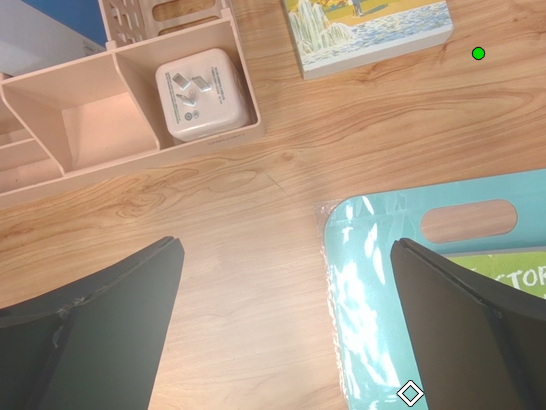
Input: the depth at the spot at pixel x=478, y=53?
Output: 31.5cm.
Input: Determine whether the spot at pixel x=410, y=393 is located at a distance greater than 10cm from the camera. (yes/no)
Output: Yes.
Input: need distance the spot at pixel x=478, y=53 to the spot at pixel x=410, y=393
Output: 30.2cm.
